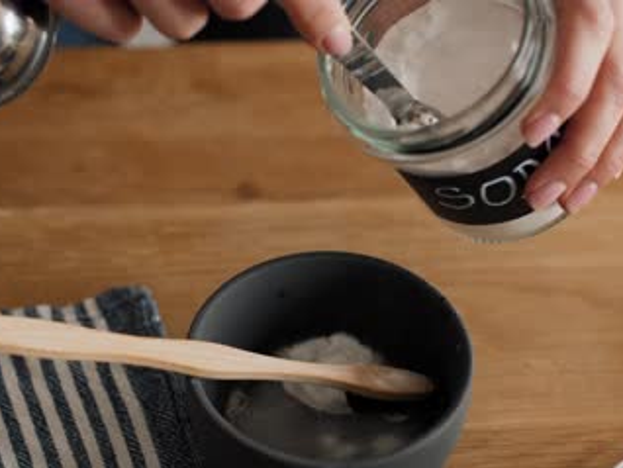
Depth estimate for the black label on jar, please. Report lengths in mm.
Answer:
About 690 millimetres from the camera.
